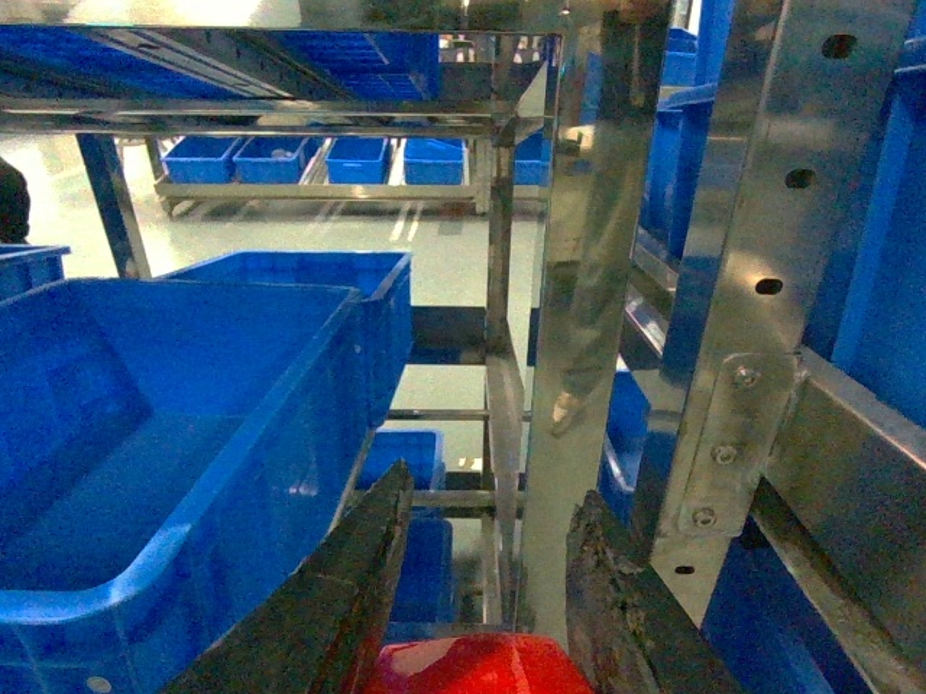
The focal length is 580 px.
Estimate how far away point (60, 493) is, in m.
0.54
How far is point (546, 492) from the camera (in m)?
0.29
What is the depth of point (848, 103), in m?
0.22
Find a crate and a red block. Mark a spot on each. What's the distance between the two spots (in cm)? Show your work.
Crate: at (146, 435), depth ≈ 62.1 cm
Red block: at (478, 667), depth ≈ 7.8 cm
Offset in the image plane ≈ 34.8 cm
Depth offset = 62.1 - 7.8 = 54.3 cm
Straight-line distance = √(offset in the image plane² + depth offset²) = √(34.8² + 54.3²) = 64.5 cm
